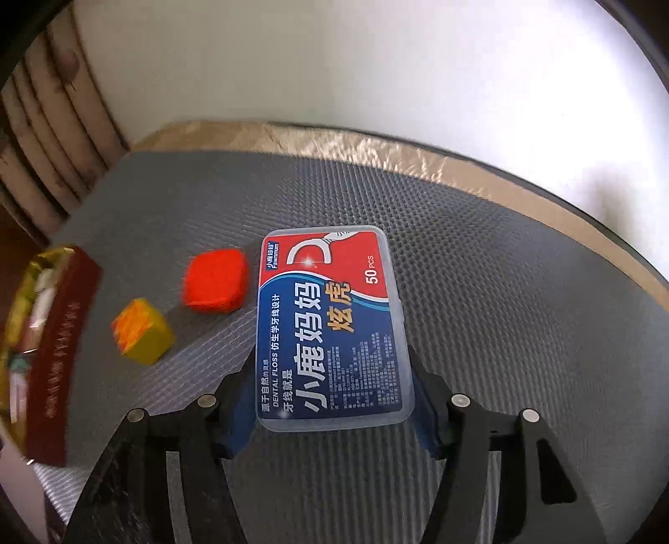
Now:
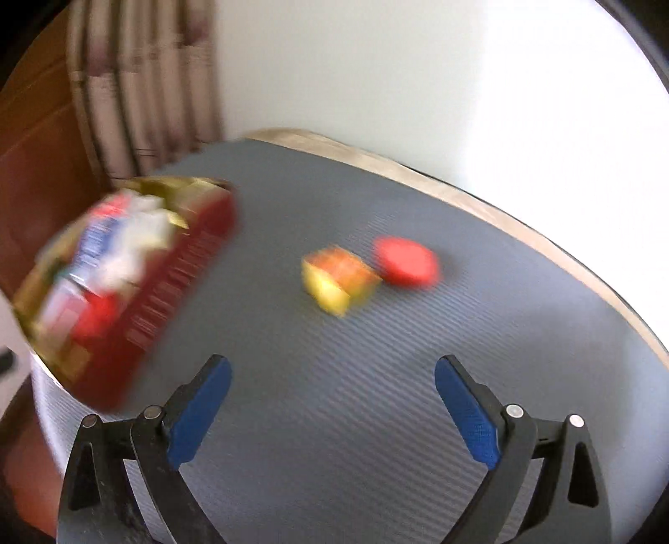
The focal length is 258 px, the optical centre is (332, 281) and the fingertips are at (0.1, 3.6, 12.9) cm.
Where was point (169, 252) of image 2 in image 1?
[50, 331]
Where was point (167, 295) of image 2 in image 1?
[57, 370]
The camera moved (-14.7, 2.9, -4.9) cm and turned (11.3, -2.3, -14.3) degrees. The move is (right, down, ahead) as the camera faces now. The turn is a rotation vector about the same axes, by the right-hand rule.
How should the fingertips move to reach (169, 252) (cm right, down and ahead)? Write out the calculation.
Same point in image 1: (50, 331)
Lens distortion: too large to triangulate
Depth by eye ≈ 18.2 cm
Right of the camera ≈ -13.5 cm
Down from the camera ≈ -2.4 cm
Offset = (right, down, depth) − fingertips = (-13.5, -2.4, 18.2) − (0.1, 3.6, 12.9) = (-13.6, -6.0, 5.3) cm
Between the fingers? no
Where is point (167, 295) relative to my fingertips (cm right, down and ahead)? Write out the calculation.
Same point in image 1: (57, 370)
Lens distortion: too large to triangulate
Depth by eye ≈ 18.2 cm
Right of the camera ≈ -13.7 cm
Down from the camera ≈ 1.1 cm
Offset = (right, down, depth) − fingertips = (-13.7, 1.1, 18.2) − (0.1, 3.6, 12.9) = (-13.8, -2.5, 5.3) cm
Between the fingers? no
